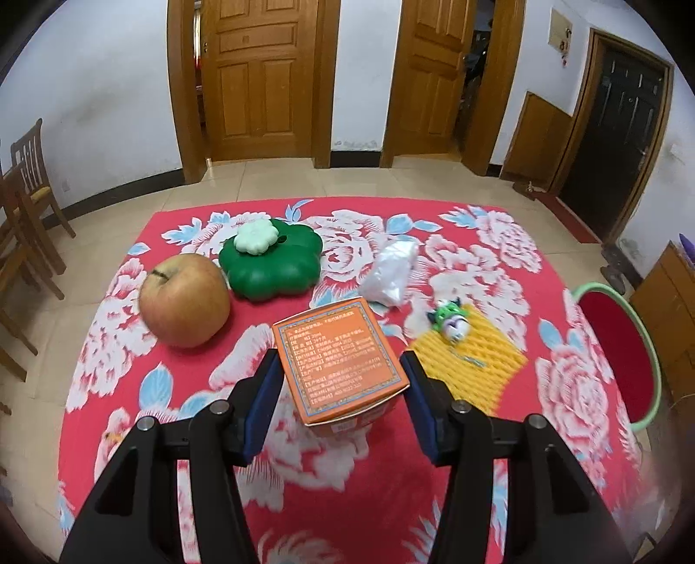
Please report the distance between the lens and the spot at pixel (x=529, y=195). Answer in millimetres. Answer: Looks like 1773 mm.
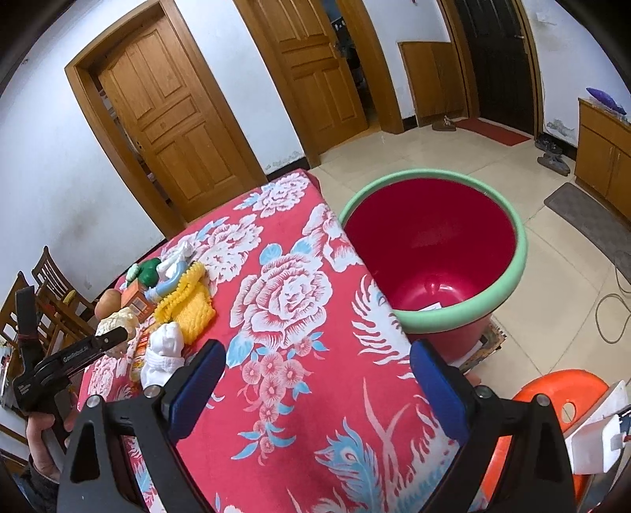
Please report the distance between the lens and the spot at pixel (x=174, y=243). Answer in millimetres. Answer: Looks like 454 mm.
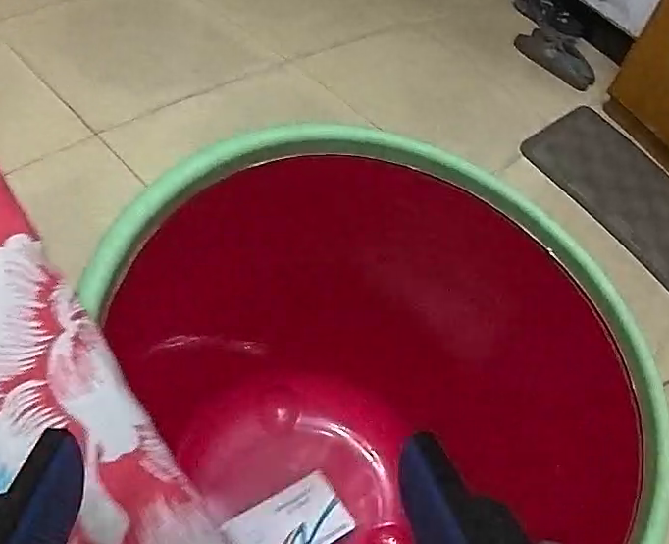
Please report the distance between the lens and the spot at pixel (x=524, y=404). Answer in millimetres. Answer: Looks like 315 mm.
